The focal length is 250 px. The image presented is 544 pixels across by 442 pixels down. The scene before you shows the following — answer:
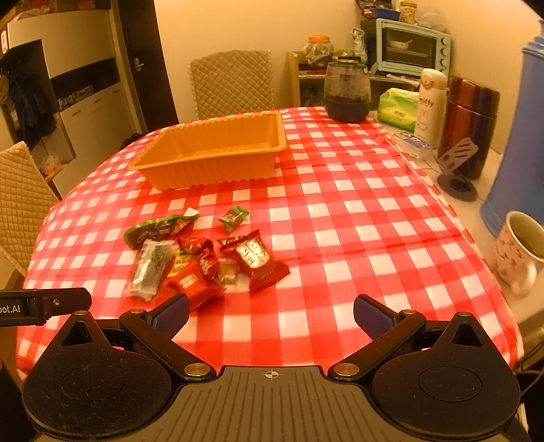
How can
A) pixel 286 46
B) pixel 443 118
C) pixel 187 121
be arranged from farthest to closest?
pixel 187 121, pixel 286 46, pixel 443 118

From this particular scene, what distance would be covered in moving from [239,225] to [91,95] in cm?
307.6

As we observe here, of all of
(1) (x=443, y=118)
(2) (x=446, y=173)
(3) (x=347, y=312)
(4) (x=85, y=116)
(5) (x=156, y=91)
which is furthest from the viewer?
(5) (x=156, y=91)

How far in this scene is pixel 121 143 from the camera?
8.604 feet

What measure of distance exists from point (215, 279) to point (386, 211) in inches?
10.13

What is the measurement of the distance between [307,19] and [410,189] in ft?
4.475

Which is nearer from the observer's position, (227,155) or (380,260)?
(380,260)

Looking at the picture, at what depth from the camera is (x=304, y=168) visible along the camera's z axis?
449 millimetres

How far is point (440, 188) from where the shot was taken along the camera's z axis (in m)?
0.383

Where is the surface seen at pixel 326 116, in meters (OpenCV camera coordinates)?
(0.159, -0.344, 0.667)

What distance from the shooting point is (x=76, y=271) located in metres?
0.317

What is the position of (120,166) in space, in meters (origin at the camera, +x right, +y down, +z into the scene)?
(-0.404, -0.182, 0.575)

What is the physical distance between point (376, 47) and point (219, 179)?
116.8cm

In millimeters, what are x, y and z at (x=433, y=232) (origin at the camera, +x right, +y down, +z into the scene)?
(227, -4, 306)

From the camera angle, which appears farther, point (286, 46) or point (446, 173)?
point (286, 46)

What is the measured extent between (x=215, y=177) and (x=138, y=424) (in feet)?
1.373

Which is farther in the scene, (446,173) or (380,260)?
(446,173)

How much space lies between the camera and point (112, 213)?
1.372 ft

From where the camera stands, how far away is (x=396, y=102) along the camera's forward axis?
1.879 ft

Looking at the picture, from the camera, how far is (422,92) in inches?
17.19

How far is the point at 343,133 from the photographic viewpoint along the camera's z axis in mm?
562

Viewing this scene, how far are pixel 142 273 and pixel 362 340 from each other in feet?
0.845

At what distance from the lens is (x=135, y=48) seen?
7.425ft
